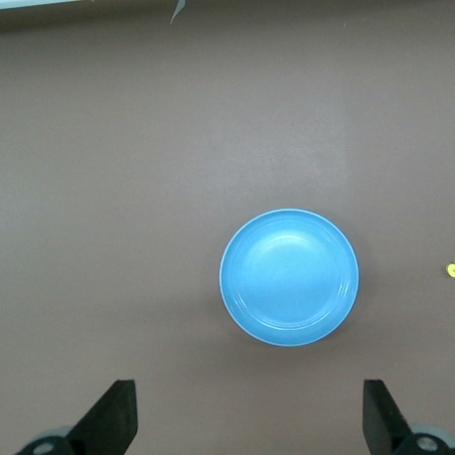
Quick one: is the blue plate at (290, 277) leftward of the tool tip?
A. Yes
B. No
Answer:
B. No
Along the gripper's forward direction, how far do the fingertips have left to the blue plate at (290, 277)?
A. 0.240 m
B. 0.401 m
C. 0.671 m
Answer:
B. 0.401 m
